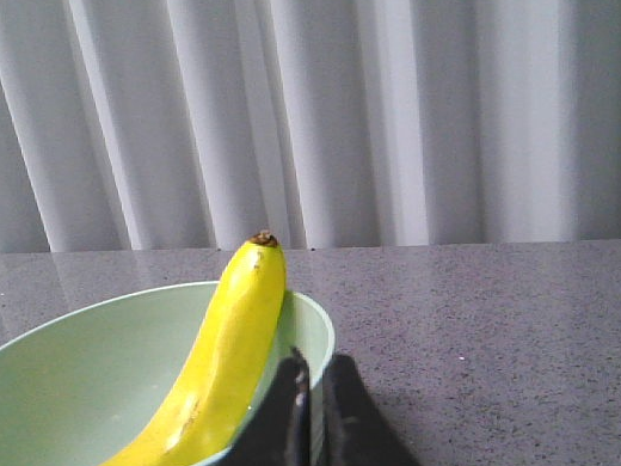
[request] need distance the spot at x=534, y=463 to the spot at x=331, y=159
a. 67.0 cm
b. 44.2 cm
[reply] b
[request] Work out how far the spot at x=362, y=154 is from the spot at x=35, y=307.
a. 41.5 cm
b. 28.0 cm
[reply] a
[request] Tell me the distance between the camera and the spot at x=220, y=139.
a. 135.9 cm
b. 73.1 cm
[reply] b
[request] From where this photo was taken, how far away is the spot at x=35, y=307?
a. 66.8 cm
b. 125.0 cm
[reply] a
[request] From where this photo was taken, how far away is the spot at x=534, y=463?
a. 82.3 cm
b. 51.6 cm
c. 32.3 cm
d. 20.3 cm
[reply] c
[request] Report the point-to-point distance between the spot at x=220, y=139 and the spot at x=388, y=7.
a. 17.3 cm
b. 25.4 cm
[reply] b
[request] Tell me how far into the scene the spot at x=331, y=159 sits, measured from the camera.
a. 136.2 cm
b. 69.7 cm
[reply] b
